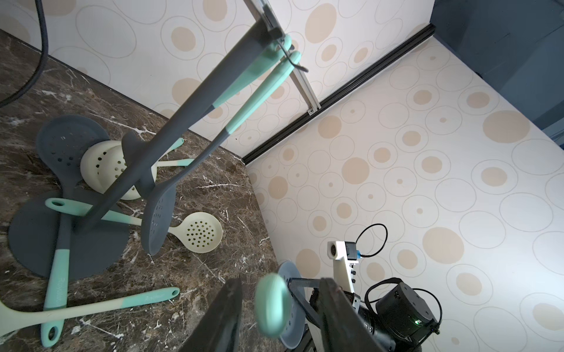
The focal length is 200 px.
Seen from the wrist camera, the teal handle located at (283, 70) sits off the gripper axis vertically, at 0.087 m up.
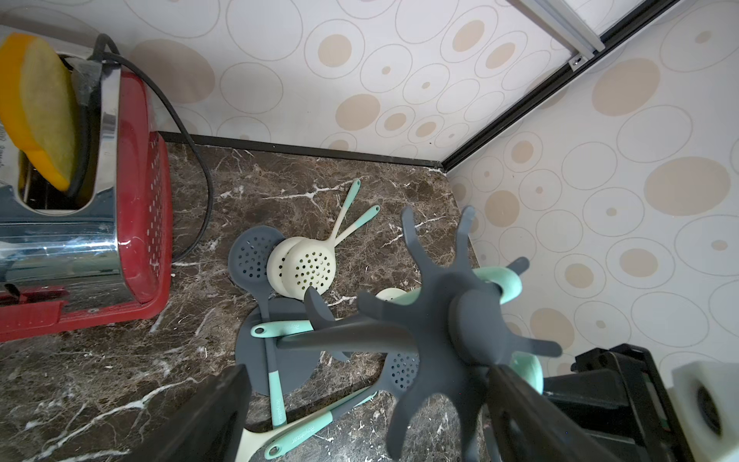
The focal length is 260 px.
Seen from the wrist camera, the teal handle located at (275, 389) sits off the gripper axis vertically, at 0.289 m down.
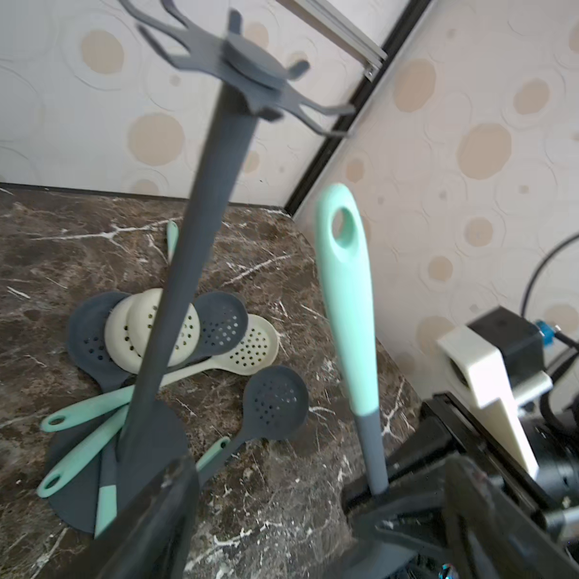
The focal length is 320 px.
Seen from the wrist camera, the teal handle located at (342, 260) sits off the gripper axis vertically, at 0.044 m up.
